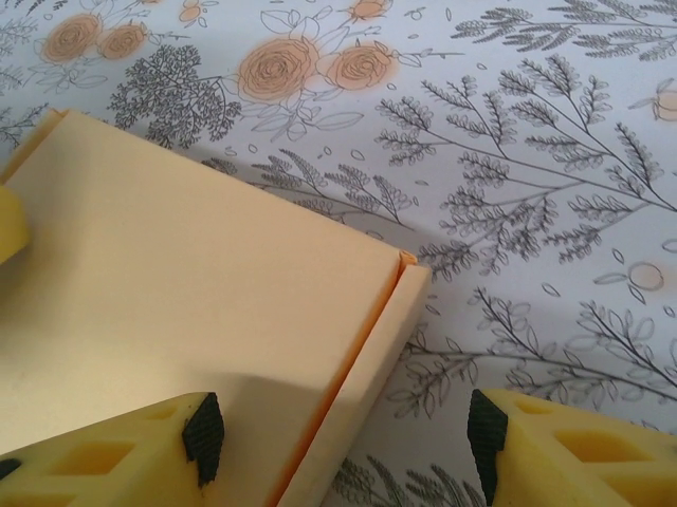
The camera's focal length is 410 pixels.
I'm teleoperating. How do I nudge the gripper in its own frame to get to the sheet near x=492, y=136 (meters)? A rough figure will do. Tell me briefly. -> It needs 0.06 m right, 0.05 m up and 0.09 m forward.
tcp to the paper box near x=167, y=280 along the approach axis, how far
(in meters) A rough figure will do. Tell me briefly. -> 0.03 m in the pointing direction.
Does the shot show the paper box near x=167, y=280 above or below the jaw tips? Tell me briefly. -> In the shot, the paper box near x=167, y=280 is above the jaw tips.
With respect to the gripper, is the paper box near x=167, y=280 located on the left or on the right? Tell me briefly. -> Pretty sure it's left.
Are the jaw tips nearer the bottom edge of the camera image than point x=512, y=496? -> No.
